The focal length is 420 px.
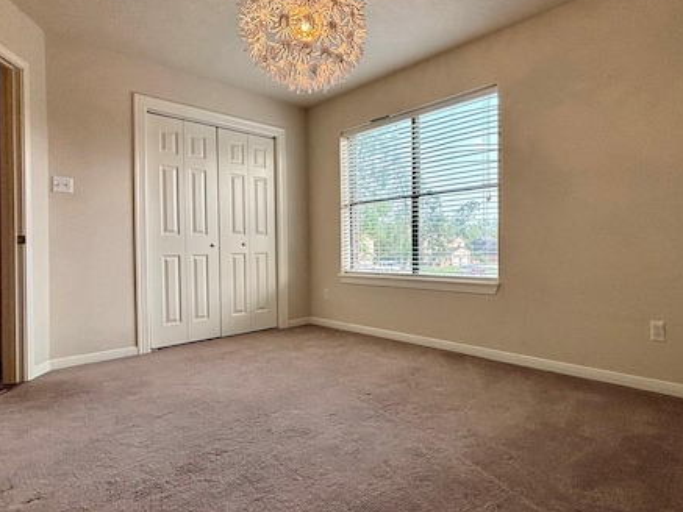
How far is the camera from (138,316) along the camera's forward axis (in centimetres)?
397

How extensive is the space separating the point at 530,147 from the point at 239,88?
3.08 metres

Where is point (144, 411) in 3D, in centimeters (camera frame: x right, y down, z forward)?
(-109, 88, 255)

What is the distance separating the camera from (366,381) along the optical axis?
2.86 m

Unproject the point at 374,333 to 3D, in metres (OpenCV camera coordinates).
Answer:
(0.37, 0.80, 4.32)

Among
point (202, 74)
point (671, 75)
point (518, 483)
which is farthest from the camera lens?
point (202, 74)

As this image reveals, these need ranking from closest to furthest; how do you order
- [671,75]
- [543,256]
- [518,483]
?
[518,483] < [671,75] < [543,256]

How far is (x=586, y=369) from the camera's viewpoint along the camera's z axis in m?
2.67

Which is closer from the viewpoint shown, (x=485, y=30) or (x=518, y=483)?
(x=518, y=483)

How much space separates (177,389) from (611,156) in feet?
10.6

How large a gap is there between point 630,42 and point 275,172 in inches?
141

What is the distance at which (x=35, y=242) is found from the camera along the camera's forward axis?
11.2ft

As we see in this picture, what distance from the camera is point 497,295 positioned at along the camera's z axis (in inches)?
126

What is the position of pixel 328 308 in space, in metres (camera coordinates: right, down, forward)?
(-0.11, 0.61, 4.92)

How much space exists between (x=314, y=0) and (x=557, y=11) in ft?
6.10

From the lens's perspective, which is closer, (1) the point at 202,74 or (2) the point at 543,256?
(2) the point at 543,256

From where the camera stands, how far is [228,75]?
4231 millimetres

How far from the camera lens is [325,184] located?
4.90m

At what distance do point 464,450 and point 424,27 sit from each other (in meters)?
2.93

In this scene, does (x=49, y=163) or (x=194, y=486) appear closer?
(x=194, y=486)

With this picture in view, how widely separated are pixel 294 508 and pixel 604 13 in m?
3.29

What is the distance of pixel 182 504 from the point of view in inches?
62.3

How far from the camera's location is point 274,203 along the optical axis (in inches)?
194
